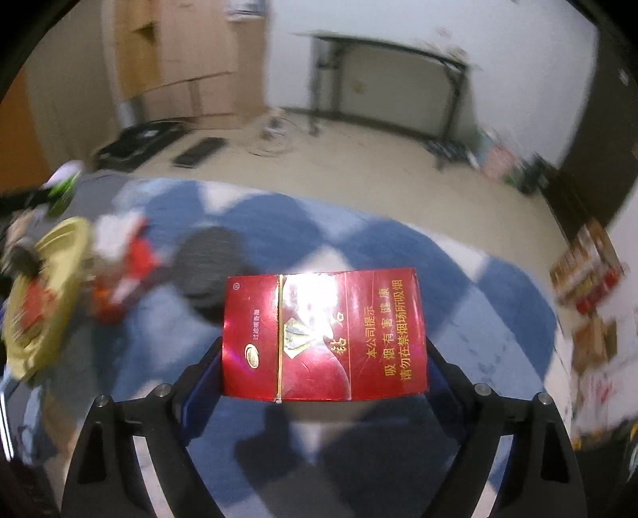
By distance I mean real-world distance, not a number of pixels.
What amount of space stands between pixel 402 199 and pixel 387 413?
1078mm

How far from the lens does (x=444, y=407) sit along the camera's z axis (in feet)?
0.241

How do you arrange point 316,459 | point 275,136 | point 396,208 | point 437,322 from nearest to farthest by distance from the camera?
point 316,459, point 437,322, point 396,208, point 275,136

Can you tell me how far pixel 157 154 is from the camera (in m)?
1.415

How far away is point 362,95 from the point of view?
1441mm

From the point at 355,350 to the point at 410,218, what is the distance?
3.345 feet

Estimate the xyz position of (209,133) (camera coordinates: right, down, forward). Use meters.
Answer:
(-0.828, -1.035, 1.566)

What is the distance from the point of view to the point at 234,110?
4.622ft

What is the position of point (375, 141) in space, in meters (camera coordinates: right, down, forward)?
(0.368, -0.850, 1.474)

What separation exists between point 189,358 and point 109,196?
0.382 meters

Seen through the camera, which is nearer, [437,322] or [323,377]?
[323,377]

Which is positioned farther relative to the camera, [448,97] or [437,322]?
[448,97]

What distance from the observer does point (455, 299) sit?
209 mm

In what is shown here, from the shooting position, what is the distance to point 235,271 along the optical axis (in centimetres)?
18.8

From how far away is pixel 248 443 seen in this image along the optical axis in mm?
141

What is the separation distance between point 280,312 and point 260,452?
117 mm

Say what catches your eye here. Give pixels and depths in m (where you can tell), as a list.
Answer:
- red cigarette box (322, 335): 0.098 m
- yellow basin (60, 255)
- blue-and-white rug (479, 310): 0.201 m

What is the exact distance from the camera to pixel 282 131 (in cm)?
152.9
